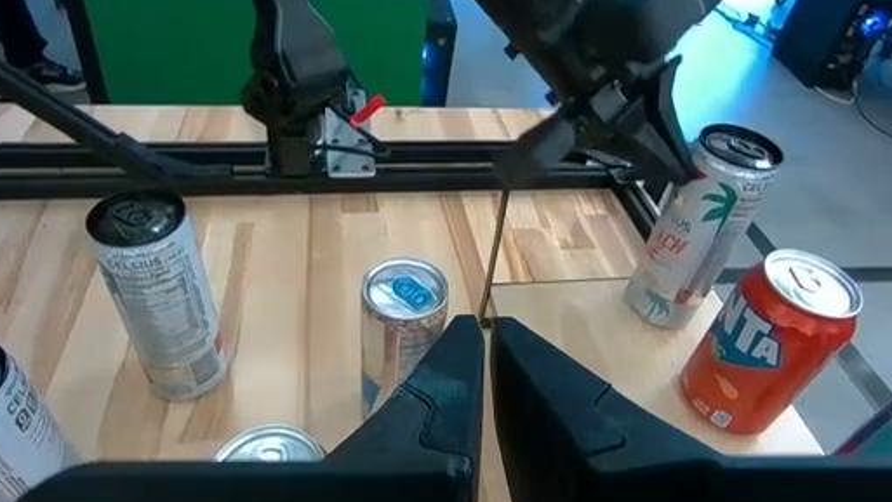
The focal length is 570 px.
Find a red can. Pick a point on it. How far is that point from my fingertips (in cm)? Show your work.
Where the fingertips would meet: at (498, 343), depth: about 10.9 cm
Red can: at (785, 323), depth: about 31.5 cm
Forward = object depth - fingertip depth = 31.5 - 10.9 = 20.6 cm
Right of the fingertips: about 18.1 cm
Down from the fingertips: about 2.5 cm
Straight-line distance = sqrt(forward^2 + right^2 + down^2) = sqrt(20.6^2 + 18.1^2 + 2.5^2) = 27.5 cm
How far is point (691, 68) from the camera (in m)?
3.14
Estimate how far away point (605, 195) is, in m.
0.66
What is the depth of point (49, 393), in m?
0.41
